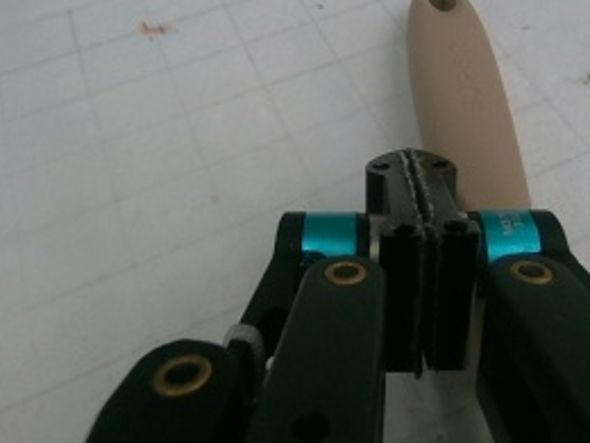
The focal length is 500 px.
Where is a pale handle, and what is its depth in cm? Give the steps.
Location: (464, 119)
Edge pixels: (416, 110), (502, 88)
Size in pixels = √((502 − 416)² + (110 − 88)²) = 89 px
Real size ≈ 1.9 cm
Depth = focal length × real size ÷ size in pixels = 500 × 1.9 ÷ 89 = 10.7 cm
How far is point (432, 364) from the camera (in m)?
0.078
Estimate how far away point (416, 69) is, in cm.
11.5
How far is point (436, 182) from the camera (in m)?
0.086
